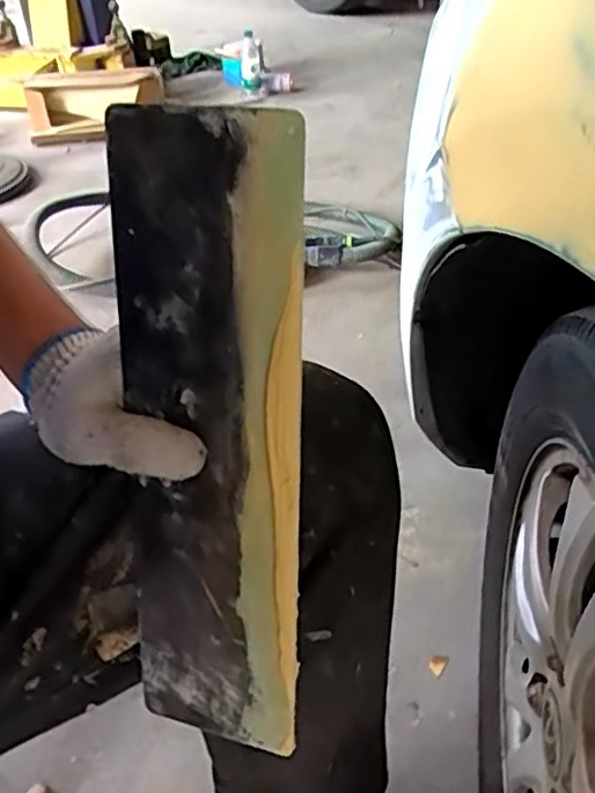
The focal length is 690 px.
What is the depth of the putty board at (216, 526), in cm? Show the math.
Edge pixels: (204, 105), (204, 732)
True size ≈ 29.4 cm
Size in pixels = 732 − 105 = 627 px
Depth = focal length × true size ÷ size in pixels = 690 × 29.4 ÷ 627 = 32.4 cm
